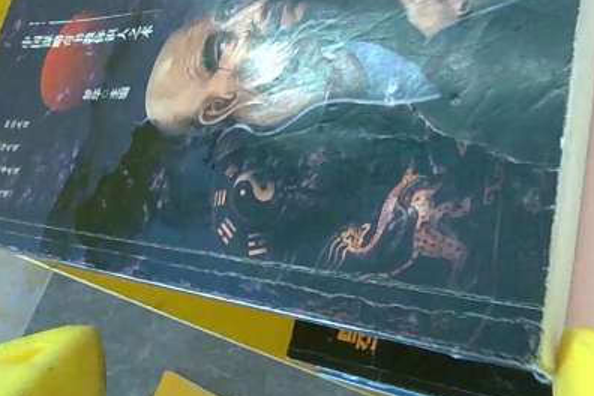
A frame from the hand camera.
Vertical end effector aim correction toward the book near 290,72 (wrist cam)	Up
